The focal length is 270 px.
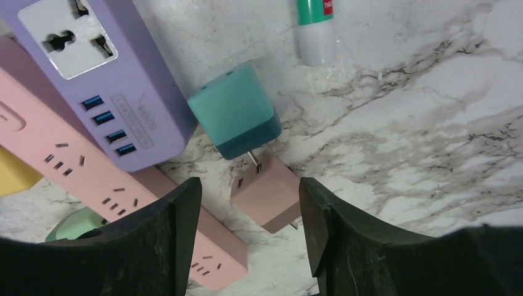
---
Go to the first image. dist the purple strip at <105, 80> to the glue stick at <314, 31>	11 cm.
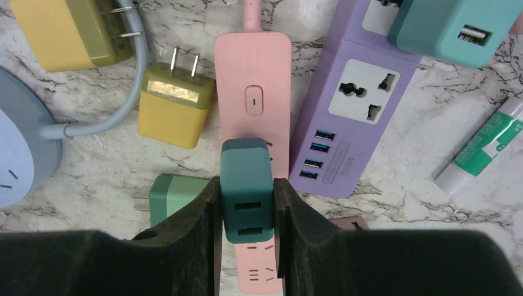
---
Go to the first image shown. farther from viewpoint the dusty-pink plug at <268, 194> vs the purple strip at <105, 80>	The dusty-pink plug.
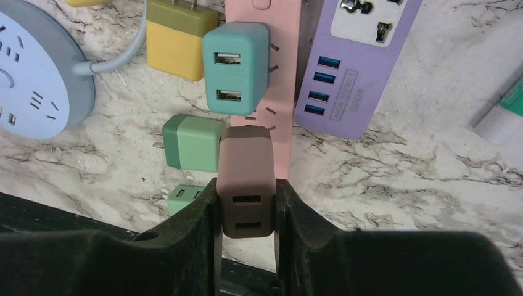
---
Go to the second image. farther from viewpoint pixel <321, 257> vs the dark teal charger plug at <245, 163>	The dark teal charger plug at <245, 163>.
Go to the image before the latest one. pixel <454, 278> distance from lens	3 cm.
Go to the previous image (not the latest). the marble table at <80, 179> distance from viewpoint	22 cm.
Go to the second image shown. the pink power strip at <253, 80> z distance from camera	16 cm.
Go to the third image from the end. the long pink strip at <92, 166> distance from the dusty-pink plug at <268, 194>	11 cm.
